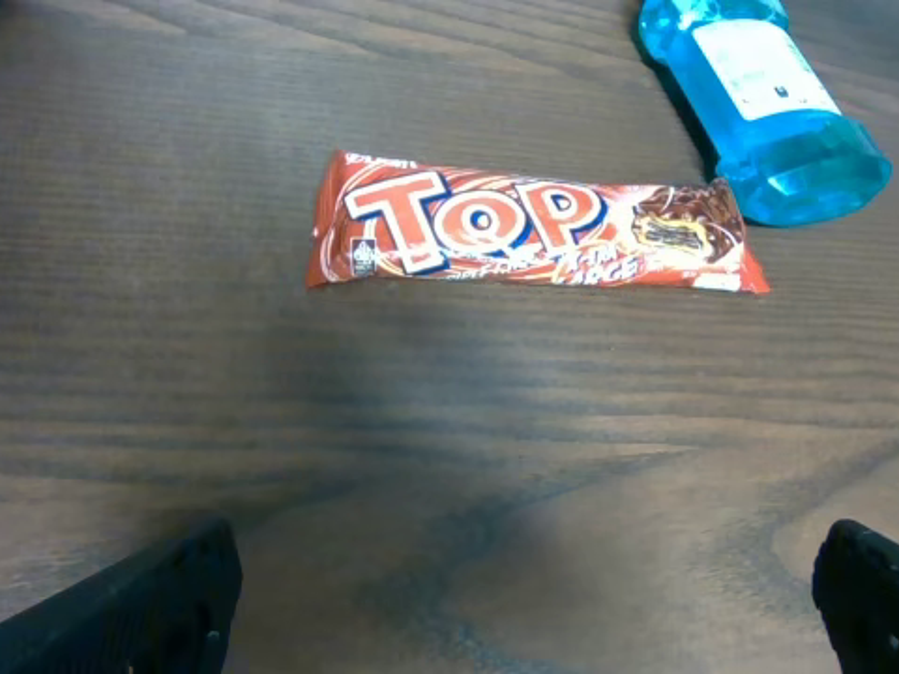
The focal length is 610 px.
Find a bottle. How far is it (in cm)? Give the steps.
Location: (804, 165)
Endpoints: (708, 135), (808, 66)
Apparent size = sqrt((808 - 708)**2 + (135 - 66)**2) = 121 px
Real size ~ 5.3 cm
Distance = focal length * real size / apparent size = 610 * 5.3 / 121 = 26.7 cm
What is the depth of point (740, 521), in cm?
20.7
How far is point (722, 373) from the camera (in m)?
0.232
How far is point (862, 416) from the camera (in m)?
0.241
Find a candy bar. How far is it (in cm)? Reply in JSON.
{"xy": [416, 221], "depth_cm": 20.7}
